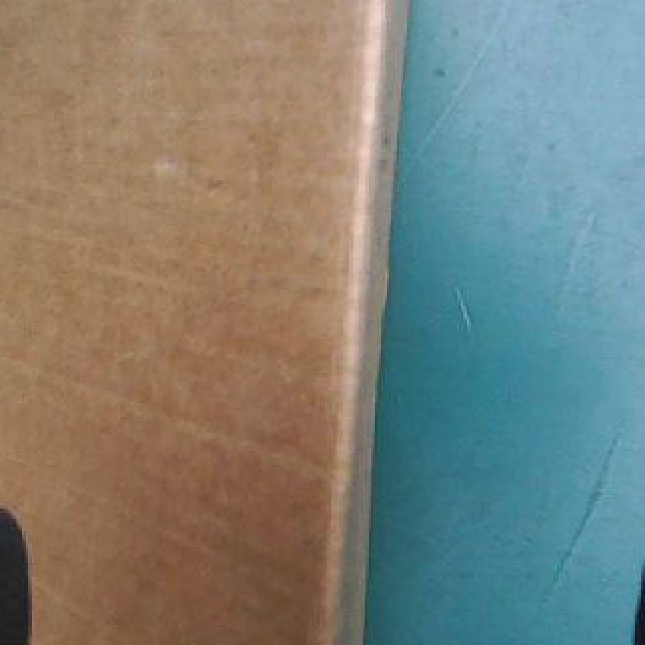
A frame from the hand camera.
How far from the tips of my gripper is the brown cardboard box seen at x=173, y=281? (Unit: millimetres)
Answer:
55
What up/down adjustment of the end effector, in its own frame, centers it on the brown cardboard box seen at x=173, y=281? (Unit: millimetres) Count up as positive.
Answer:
26
